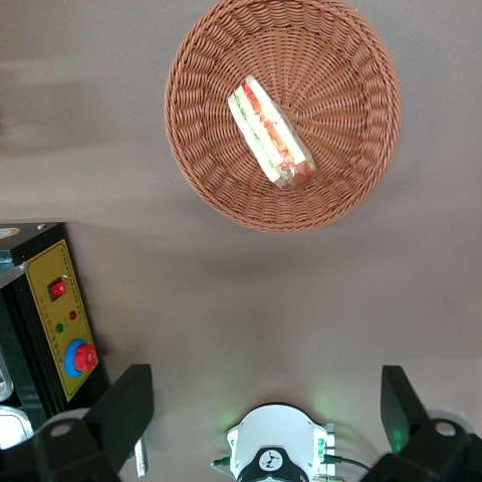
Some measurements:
Toward the sandwich @ (271, 135): must the round reddish-brown wicker basket @ (347, 99) shift left or right in the frame?
Left
Would a 80 centimeters advance along the gripper axis move the fingertips beyond the level of the sandwich @ (271, 135)? Yes or no?
Yes
